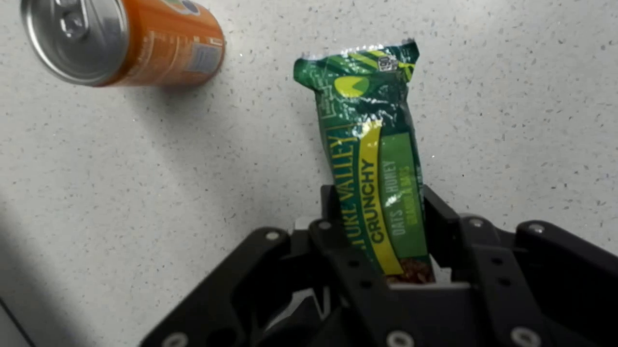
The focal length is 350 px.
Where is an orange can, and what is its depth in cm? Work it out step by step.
Location: (174, 43)
Edge pixels: (29, 43), (225, 43)
Size in the image = 225 - 29 = 196 px
Actual size: about 11.0 cm
Distance = focal length * actual size / size in the image = 350 * 11.0 / 196 = 19.6 cm
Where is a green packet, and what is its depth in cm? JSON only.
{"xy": [370, 158], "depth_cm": 14.2}
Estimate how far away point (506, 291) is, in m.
0.08
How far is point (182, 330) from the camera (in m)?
0.08
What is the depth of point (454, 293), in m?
0.09
